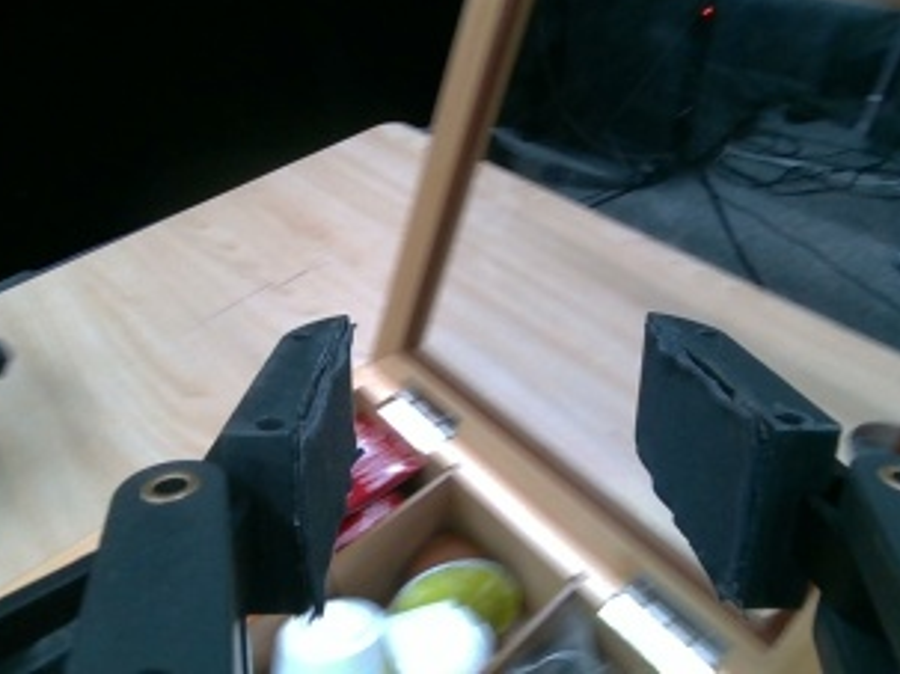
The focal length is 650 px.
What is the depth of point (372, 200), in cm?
58.5
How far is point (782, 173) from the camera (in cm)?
176.4
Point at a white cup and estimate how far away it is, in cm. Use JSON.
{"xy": [325, 645], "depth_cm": 22.8}
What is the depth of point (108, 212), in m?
1.231
